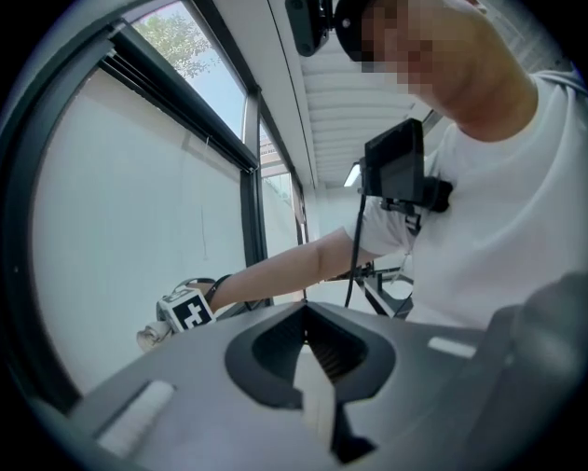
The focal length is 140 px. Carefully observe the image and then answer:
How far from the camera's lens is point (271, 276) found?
279 mm

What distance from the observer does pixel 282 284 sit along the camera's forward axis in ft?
0.936

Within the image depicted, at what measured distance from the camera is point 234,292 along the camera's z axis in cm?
25.8

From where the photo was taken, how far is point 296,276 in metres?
0.290

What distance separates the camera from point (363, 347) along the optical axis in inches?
1.94

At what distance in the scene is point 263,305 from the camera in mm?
661
